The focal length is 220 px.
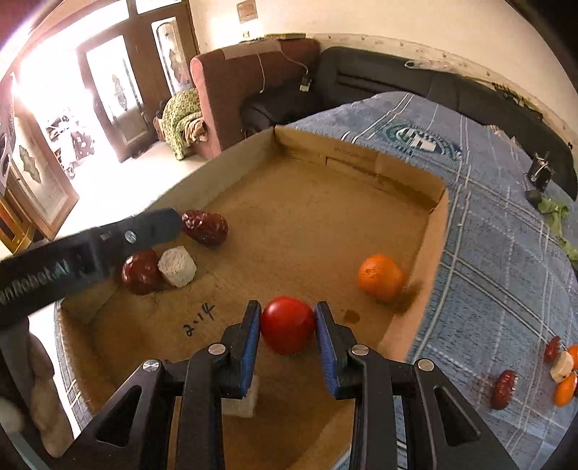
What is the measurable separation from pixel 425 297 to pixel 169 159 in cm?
236.2

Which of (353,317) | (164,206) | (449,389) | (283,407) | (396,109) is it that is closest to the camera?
(449,389)

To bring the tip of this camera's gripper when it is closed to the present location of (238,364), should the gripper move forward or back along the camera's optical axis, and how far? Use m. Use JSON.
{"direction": "back", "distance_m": 0.060}

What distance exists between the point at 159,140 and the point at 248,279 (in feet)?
9.84

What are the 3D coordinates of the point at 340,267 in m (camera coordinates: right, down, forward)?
(0.039, 0.013, 0.151)

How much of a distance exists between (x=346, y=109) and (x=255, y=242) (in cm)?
32.3

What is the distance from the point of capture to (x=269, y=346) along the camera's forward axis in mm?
107

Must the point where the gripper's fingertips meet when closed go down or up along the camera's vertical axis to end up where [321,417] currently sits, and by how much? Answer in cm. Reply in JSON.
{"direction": "down", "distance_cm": 5.5}

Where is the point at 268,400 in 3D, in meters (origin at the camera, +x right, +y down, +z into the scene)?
(-0.009, 0.084, 0.103)

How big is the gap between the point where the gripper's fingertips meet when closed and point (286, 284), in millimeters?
21

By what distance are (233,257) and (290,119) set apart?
1238mm

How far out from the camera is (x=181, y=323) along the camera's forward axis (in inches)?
5.21

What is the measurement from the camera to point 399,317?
11.6cm

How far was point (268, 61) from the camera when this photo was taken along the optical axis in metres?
1.03

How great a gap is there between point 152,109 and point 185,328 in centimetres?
322.4

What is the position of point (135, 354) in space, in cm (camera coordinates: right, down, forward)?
(-10.6, 7.4, 11.8)

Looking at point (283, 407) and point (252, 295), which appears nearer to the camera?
point (283, 407)

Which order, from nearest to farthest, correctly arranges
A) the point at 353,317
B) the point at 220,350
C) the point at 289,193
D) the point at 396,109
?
the point at 220,350 < the point at 353,317 < the point at 289,193 < the point at 396,109

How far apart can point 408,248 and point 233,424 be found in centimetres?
17.3

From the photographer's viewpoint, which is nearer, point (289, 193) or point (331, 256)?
point (331, 256)

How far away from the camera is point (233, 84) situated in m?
1.04

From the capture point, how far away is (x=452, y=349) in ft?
0.36

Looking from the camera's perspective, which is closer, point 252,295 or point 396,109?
point 252,295

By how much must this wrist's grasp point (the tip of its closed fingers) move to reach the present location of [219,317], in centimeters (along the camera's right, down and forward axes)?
(-4.4, 0.7, 0.5)

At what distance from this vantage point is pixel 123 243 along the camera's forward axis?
0.271 feet

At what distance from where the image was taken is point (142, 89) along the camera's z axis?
182.9 centimetres

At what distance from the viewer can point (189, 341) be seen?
125mm
